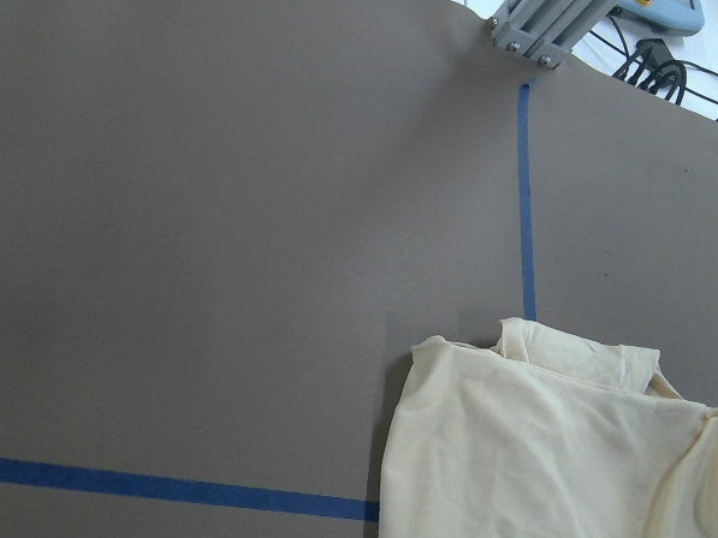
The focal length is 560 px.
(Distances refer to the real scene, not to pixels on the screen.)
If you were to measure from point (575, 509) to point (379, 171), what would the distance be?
0.244 metres

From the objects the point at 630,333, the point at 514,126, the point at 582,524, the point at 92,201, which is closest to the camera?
the point at 92,201

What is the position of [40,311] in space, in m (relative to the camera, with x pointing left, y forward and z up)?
(0.156, 0.273, -0.021)

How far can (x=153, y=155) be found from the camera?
325 millimetres

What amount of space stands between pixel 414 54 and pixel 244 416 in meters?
0.302

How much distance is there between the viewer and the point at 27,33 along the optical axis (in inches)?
12.68

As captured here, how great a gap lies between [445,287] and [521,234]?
0.084 m

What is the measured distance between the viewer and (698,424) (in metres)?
0.393

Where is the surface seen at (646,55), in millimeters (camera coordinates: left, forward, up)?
(-361, 706, 268)

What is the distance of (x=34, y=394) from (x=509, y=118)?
38.1 centimetres

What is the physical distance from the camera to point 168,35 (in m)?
0.358

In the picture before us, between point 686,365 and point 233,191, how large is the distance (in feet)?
1.194

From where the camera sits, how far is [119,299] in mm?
289

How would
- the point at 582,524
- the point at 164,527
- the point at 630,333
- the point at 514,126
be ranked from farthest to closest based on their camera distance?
1. the point at 514,126
2. the point at 630,333
3. the point at 582,524
4. the point at 164,527

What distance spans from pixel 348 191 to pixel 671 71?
1.696 feet

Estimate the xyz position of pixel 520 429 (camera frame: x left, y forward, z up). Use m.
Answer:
(-0.094, 0.325, -0.093)

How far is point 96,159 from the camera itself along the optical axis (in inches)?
12.26

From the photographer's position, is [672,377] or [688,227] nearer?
[672,377]

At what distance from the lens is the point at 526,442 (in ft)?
1.061

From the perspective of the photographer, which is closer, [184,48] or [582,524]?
[582,524]

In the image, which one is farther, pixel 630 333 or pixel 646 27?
pixel 646 27

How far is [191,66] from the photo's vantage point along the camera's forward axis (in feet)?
1.170

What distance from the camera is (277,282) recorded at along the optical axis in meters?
0.326
